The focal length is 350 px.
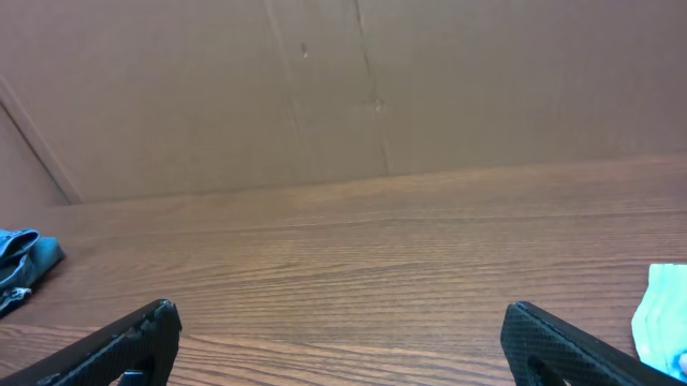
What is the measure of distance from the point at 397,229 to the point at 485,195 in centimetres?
14.4

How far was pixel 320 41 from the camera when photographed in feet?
1.827

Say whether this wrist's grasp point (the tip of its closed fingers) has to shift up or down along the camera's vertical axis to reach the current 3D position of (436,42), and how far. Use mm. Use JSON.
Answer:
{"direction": "up", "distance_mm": 257}

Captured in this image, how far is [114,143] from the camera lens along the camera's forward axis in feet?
2.532

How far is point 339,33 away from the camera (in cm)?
54.4

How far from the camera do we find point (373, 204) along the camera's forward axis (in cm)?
55.4

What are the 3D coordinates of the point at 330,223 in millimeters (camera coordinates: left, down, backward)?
(16, 48, -529)

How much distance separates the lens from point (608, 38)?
1.512 ft

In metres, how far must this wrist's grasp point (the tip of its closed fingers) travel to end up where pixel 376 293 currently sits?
0.290

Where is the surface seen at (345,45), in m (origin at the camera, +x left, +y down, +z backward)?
(-0.007, -0.232, -0.551)

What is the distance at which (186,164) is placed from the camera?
2.461 ft

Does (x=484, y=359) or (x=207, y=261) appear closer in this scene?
(x=484, y=359)

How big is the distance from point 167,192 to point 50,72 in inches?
13.25

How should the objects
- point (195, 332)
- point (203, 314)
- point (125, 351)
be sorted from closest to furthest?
point (125, 351) → point (195, 332) → point (203, 314)

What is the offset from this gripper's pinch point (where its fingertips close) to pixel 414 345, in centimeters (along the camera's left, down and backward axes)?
(-6.5, 10.0, -20.7)

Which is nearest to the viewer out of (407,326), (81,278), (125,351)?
(125,351)

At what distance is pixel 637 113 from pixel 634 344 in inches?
15.08

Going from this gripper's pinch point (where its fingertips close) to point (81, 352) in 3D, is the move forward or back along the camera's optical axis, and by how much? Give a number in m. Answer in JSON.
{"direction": "back", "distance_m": 0.031}

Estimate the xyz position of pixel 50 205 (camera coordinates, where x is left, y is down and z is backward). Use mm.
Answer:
(781, 37, -930)

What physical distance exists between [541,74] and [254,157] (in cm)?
51.2

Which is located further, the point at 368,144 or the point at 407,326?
the point at 368,144

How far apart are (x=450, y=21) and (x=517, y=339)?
0.511 meters

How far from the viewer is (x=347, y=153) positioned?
0.641 m

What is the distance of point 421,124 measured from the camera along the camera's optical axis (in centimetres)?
58.2

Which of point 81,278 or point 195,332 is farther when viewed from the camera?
point 81,278

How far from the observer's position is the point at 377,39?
1.756ft

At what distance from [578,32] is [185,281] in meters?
0.629
